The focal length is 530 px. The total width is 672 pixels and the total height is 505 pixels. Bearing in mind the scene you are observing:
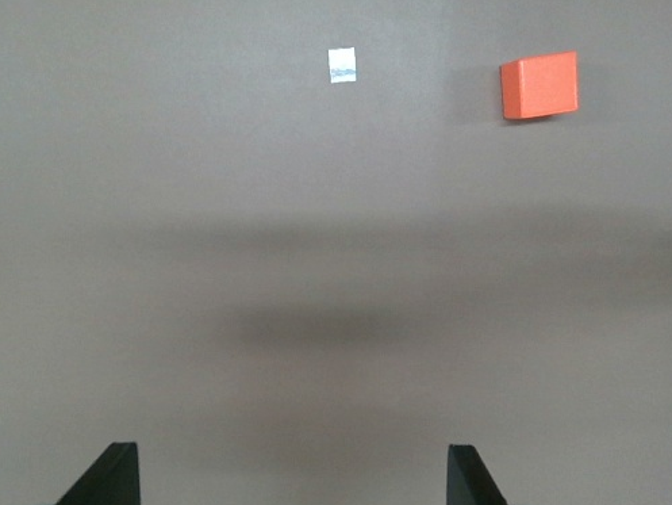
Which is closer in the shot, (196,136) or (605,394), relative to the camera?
(196,136)

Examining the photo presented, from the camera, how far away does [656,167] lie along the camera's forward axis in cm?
51.6

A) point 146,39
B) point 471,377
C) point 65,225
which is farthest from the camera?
point 471,377

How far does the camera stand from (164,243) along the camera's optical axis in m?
0.52

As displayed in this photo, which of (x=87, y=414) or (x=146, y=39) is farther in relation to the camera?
(x=87, y=414)

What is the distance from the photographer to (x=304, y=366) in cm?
55.6

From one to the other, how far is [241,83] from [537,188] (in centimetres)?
30.4

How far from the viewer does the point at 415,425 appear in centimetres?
57.5

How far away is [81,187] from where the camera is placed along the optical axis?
1.672 feet

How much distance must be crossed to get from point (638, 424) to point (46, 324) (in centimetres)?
65.1

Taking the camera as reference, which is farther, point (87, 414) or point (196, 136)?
point (87, 414)

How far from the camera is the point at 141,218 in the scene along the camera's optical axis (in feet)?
1.70

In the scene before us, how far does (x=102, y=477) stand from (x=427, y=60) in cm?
45.5

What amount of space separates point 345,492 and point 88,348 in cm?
32.5

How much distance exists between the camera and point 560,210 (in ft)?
1.72

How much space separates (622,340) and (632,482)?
0.581 ft

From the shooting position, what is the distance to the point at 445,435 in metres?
0.58

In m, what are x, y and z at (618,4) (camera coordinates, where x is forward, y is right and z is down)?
(0.481, 0.258, -0.226)

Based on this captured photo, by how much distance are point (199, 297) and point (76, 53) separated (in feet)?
0.85

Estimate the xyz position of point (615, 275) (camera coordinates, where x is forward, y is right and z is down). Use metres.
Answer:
(0.540, 0.288, 0.024)

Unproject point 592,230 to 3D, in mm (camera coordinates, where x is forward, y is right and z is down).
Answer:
(529, 258, -22)

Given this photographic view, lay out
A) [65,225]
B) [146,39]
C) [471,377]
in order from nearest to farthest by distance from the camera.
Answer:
1. [146,39]
2. [65,225]
3. [471,377]

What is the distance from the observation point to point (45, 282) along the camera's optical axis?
530mm
